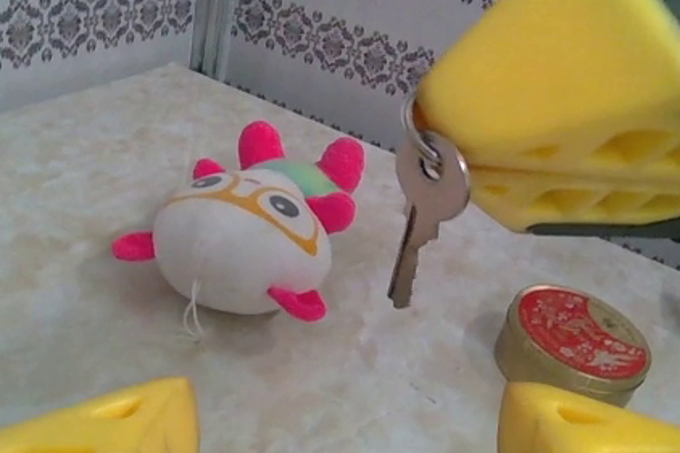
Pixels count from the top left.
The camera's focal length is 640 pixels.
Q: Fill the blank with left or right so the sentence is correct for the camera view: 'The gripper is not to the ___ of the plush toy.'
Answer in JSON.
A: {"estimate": "left"}
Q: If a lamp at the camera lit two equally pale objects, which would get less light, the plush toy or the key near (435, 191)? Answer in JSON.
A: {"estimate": "the plush toy"}
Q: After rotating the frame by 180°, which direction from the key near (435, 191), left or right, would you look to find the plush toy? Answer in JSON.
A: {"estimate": "right"}
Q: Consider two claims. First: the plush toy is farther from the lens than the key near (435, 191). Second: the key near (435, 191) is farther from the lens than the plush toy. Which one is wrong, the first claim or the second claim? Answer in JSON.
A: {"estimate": "the second claim"}
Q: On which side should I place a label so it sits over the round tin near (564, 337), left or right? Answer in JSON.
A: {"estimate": "right"}
